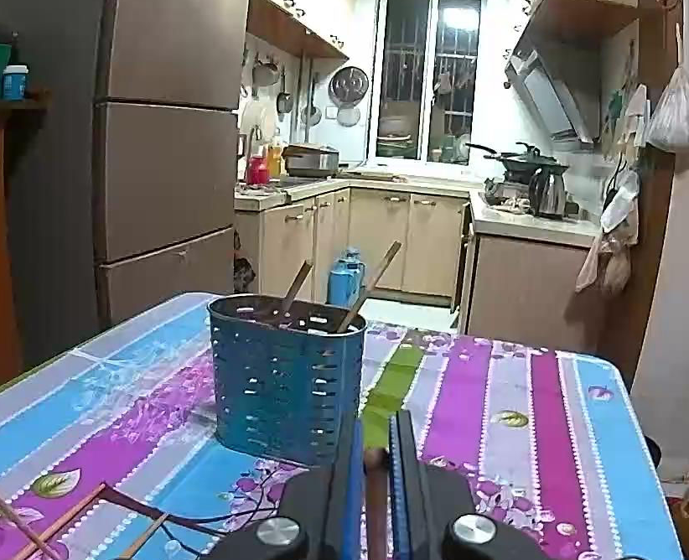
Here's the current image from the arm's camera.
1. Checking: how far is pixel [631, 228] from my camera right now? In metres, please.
Looks like 1.428 m.
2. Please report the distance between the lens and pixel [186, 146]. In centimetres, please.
I'd estimate 124.9 cm.
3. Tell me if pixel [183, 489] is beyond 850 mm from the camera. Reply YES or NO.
NO
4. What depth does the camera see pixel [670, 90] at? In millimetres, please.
That's 1231 mm.
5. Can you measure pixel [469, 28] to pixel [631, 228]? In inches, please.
It's about 102.7 in.
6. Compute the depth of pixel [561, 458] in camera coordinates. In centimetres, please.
Approximately 49.4 cm.
